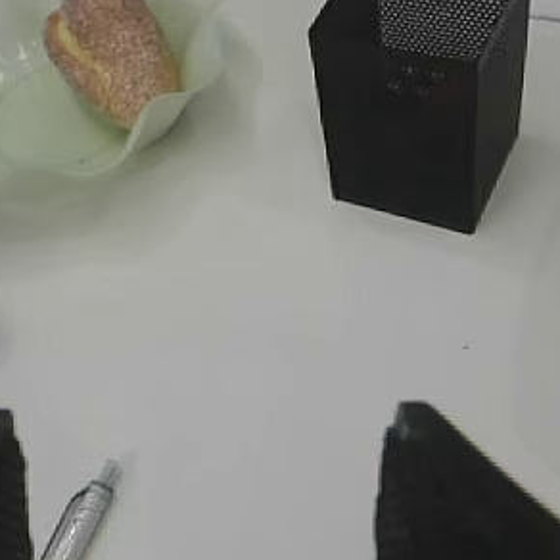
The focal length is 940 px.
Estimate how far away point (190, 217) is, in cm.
48.4
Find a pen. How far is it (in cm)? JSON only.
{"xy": [56, 551], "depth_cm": 37.8}
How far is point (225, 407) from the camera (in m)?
0.411
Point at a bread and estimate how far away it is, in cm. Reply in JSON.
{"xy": [112, 46], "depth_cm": 49.2}
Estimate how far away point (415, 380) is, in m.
0.402
